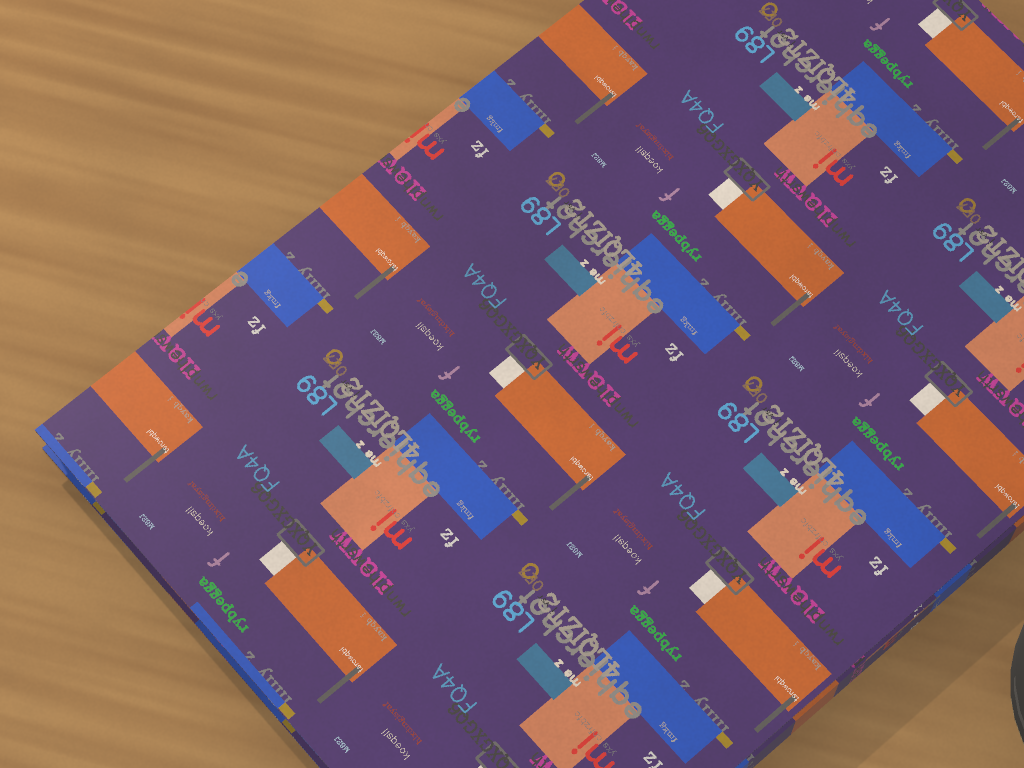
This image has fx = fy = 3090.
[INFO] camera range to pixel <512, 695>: 0.689 m
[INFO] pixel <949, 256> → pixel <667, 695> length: 0.127 m
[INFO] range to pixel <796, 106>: 0.741 m
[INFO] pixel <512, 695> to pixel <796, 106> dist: 0.161 m
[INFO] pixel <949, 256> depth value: 0.727 m
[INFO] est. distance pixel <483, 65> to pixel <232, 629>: 0.159 m
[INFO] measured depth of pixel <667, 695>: 0.689 m
